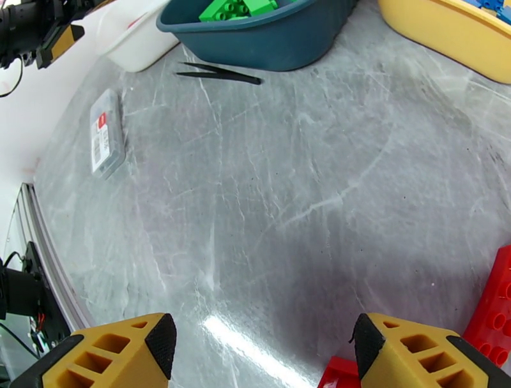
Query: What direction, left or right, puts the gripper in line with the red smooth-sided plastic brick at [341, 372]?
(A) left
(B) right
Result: B
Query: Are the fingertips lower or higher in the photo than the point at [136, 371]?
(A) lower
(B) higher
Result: B
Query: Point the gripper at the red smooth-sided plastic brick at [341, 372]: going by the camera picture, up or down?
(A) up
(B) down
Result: B
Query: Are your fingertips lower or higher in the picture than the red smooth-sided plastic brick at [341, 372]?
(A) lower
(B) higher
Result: B
